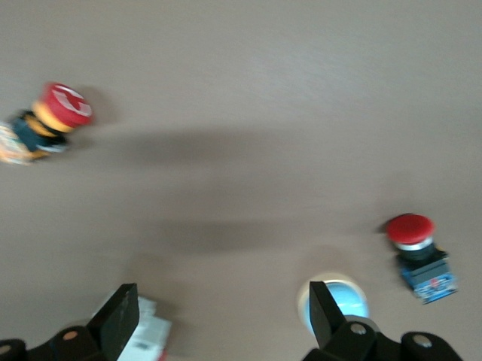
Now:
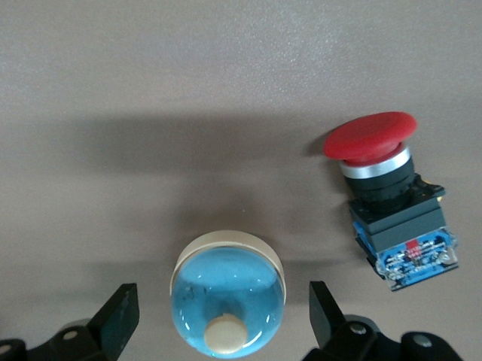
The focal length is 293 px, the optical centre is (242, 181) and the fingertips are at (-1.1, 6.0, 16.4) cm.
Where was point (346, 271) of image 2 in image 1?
[395, 293]
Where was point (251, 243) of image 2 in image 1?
[346, 279]
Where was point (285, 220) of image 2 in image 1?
[362, 266]
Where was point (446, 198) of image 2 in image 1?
[449, 253]
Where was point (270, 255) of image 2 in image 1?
[356, 286]
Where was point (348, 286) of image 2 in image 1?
[397, 301]
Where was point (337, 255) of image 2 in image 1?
[390, 284]
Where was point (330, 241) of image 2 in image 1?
[386, 277]
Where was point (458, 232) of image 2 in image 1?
[457, 271]
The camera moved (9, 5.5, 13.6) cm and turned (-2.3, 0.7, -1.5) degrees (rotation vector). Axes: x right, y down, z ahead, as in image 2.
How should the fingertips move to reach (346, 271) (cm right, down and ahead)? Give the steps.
Same point in image 1: (395, 293)
Lens distortion: small
Corrected for the turn = (395, 293) rotated by (2.3, -0.7, 1.5) degrees = (386, 283)
Parallax in x = 386 - 346 = 40 px
Pixels from centre = 386 - 242 = 144 px
Depth = (focal length * move right - pixels from centre * move ahead) / parallax = (293 * 9 - 144 * 13.6) / 40 = (2637 - 1958.4) / 40 = 678.6 / 40 = 17.0 cm
Right of the camera = (x - centre x) * depth / focal length = (346 - 242) * 17.0 / 293 = 6.0 cm
Down from the camera = (y - centre y) * depth / focal length = (271 - 181) * 17.0 / 293 = 5.2 cm
Offset = (right, down, depth) - fingertips = (6.0, 5.2, 17.0) - (-1.1, 6.0, 16.4) = (7.1, -0.8, 0.6) cm
Between the fingers? no
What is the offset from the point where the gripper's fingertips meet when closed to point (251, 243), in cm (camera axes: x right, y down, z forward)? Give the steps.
Same point in image 1: (346, 279)
Lens distortion: small
Corrected for the turn = (346, 279) rotated by (2.3, -0.7, 1.5) degrees = (338, 268)
Parallax in x = 338 - 251 = 87 px
Pixels from centre = 338 - 242 = 96 px
Depth = (focal length * move right - pixels from centre * move ahead) / parallax = (293 * 9 - 96 * 13.6) / 87 = (2637 - 1305.6) / 87 = 1331.4 / 87 = 15.3 cm
Right of the camera = (x - centre x) * depth / focal length = (251 - 242) * 15.3 / 293 = 0.5 cm
Down from the camera = (y - centre y) * depth / focal length = (243 - 181) * 15.3 / 293 = 3.2 cm
Offset = (right, down, depth) - fingertips = (0.5, 3.2, 15.3) - (-1.1, 6.0, 16.4) = (1.6, -2.8, -1.1) cm
Between the fingers? no
